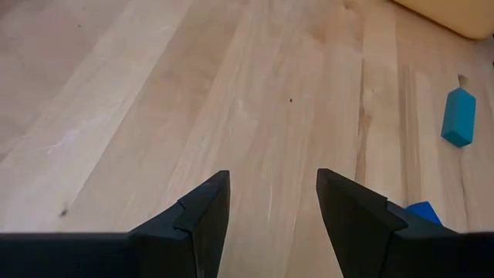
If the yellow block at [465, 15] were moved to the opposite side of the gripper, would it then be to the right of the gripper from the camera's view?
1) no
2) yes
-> 1
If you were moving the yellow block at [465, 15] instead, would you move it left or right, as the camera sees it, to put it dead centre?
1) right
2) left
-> 2
